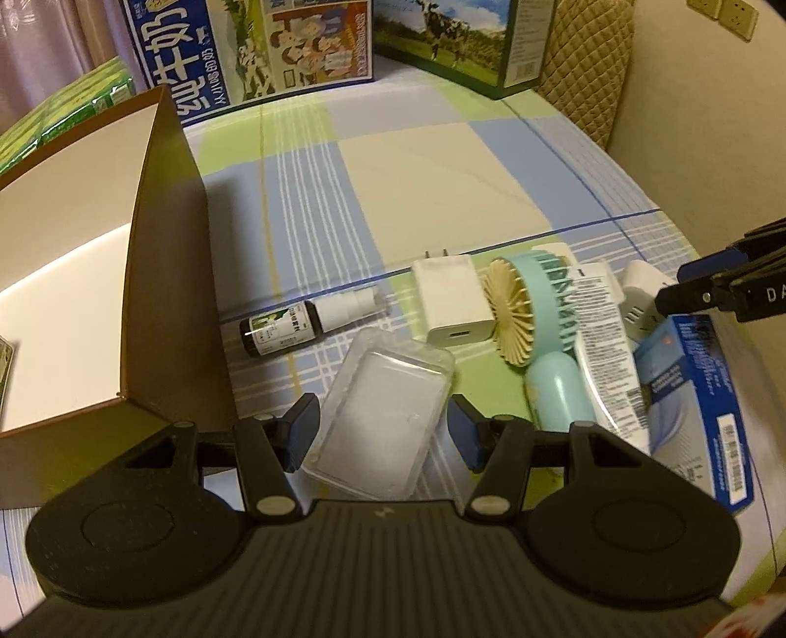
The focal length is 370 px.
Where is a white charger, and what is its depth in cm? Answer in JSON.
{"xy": [452, 309], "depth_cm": 21.0}
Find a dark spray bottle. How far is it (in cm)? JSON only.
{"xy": [299, 323], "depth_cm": 21.1}
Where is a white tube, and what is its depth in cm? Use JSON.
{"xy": [602, 339], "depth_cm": 19.0}
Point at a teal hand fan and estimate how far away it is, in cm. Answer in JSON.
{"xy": [540, 339], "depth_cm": 17.4}
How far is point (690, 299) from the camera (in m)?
0.156
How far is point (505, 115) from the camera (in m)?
0.377
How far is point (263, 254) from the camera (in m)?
0.263
